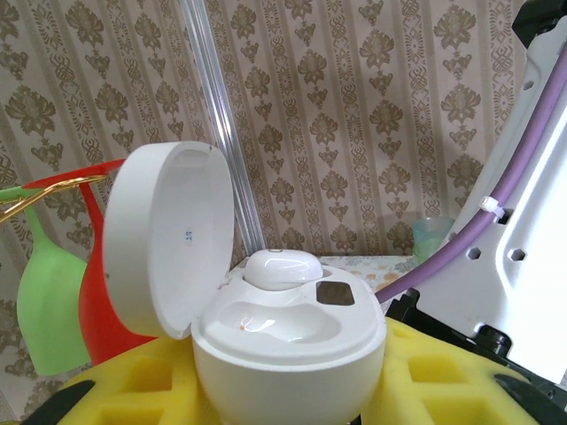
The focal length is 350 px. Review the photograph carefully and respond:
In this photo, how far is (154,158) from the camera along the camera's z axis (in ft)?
0.198

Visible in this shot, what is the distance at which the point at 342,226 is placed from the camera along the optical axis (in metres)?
0.850

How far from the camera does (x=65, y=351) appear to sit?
301mm

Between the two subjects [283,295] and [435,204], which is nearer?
[283,295]

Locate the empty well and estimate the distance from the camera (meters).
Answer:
(266,323), 0.069 meters

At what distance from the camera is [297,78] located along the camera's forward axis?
0.773 metres

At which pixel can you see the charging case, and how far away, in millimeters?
(288, 359), 53 millimeters

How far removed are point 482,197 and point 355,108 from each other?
1.990 ft

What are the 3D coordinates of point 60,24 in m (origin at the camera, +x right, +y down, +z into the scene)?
(-0.365, -0.306, 0.553)

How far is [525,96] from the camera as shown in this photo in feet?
0.596

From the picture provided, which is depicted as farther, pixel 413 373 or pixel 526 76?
pixel 526 76

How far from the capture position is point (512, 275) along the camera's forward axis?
151 mm

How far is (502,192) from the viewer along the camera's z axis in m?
0.164

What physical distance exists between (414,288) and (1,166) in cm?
55.2

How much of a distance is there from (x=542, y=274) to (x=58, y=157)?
0.620 meters

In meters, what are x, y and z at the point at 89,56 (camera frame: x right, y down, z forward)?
(-0.341, -0.272, 0.592)

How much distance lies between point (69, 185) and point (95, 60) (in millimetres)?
480

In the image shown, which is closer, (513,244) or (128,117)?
(513,244)

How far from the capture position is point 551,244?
15.2 centimetres

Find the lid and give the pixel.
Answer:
(168,239)
